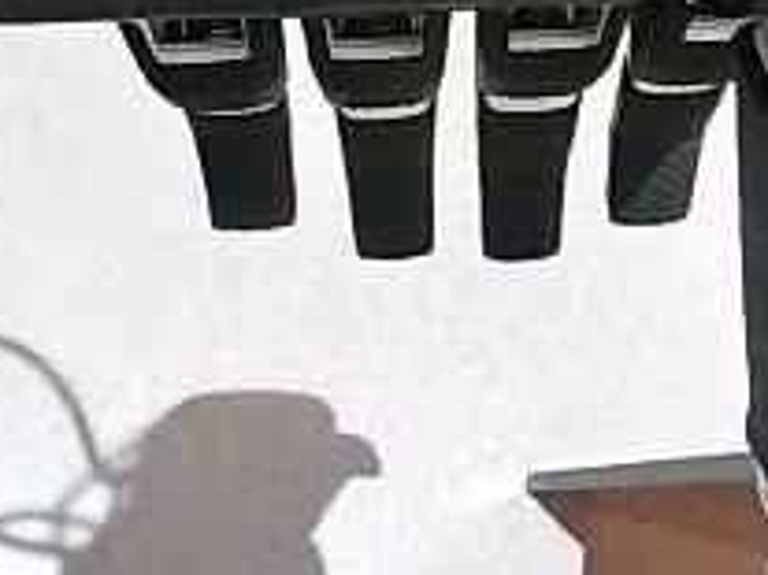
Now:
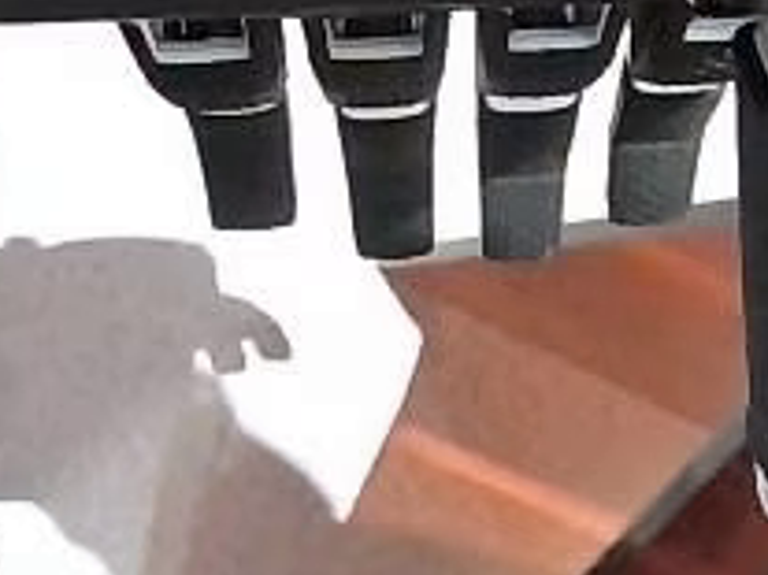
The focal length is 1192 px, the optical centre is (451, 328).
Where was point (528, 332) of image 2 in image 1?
[686, 526]
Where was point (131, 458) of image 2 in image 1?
out of view
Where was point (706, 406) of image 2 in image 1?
out of view
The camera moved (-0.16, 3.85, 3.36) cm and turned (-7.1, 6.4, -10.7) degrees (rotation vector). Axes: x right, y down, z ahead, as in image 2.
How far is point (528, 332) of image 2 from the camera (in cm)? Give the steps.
Same point in image 1: (686, 526)
Lens distortion: small
With the camera's turn undone = (686, 526) rotated by (7.1, -6.4, 10.7) degrees = (522, 402)
Disparity in y = 402 - 332 = 70 px
Pixels from centre = 402 - 328 = 74 px
Depth = (focal length · move down - pixels from centre · move ahead) / disparity = (1192 · 3.85 - 74 · 3.36) / 70 = (4589.2 - 248.64) / 70 = 4340.56 / 70 = 62.0 cm
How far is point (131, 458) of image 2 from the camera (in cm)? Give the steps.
Same point in image 1: out of view, so can't triangulate
Depth by eye ≈ 53.2 cm
